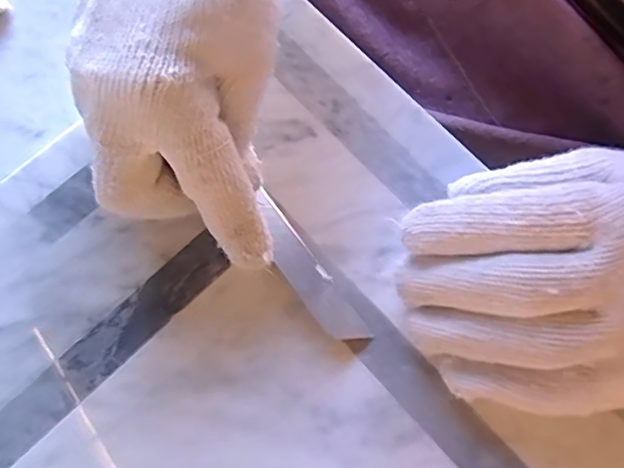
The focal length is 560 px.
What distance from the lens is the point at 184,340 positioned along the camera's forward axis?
23.8cm

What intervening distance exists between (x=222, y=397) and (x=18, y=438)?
3.24 inches

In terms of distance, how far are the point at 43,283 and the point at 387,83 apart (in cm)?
17.9

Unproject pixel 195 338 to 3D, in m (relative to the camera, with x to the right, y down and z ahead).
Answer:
(-0.048, 0.043, 0.238)

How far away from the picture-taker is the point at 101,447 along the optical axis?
9.08 inches

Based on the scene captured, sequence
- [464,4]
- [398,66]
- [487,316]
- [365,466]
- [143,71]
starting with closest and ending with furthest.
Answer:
[143,71], [487,316], [365,466], [464,4], [398,66]

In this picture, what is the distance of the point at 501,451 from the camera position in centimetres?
23.0

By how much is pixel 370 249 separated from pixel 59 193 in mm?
142

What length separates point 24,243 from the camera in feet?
0.809

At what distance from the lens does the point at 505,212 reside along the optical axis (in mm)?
198

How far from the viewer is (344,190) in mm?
250

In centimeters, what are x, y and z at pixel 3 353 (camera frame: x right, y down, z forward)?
(-12.8, 4.9, 23.9)

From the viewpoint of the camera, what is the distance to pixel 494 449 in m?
0.230

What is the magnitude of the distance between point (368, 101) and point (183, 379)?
0.147m

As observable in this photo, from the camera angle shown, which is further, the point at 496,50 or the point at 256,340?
the point at 496,50

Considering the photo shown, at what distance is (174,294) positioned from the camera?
24.2 cm

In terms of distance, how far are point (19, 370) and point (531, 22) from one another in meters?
0.320

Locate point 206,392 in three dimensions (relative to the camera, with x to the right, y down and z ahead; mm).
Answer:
(-42, 63, 233)

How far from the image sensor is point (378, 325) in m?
0.239

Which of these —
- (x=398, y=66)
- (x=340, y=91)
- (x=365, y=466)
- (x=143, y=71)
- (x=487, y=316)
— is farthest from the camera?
(x=398, y=66)

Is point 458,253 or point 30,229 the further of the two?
point 30,229

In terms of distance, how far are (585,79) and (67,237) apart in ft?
0.936
